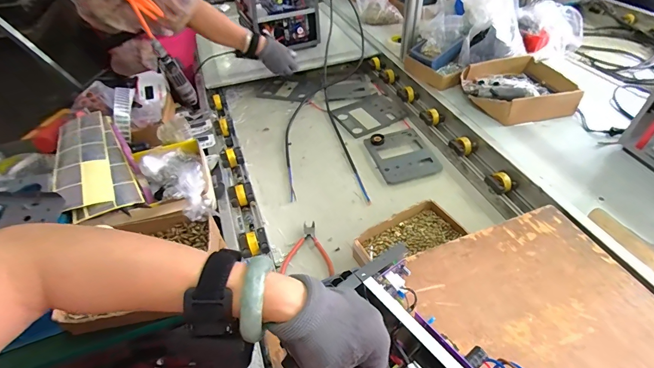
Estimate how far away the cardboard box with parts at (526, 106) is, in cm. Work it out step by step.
Endpoints: (470, 100), (576, 84)
True size ≈ 29.7 cm
Size in pixels = √((576 − 470)² + (100 − 84)²) = 107 px
Focal length ≈ 340 px
Depth = focal length × true size / size in pixels = 340 × 29.7 / 107 = 94.4 cm
